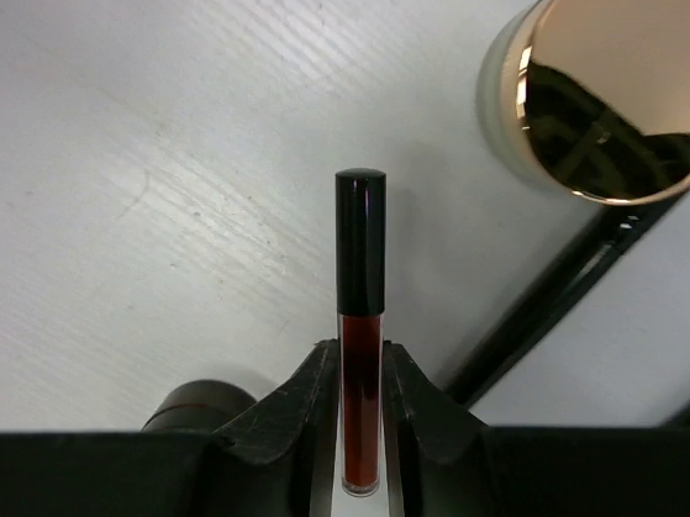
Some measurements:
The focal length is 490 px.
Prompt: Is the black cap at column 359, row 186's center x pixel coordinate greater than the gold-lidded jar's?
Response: no

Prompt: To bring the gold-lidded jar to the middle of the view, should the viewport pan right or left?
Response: right

